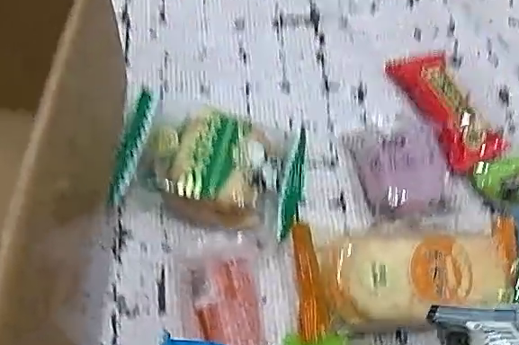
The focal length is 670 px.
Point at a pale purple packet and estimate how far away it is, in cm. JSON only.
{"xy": [401, 171], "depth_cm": 29.3}
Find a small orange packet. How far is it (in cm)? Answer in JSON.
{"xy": [224, 298], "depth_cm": 26.4}
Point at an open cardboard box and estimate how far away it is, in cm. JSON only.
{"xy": [62, 171], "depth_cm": 20.0}
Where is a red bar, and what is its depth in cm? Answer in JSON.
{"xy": [445, 110], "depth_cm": 31.9}
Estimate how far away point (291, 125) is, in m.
0.32
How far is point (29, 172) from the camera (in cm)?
17.4
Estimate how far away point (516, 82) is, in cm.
33.9
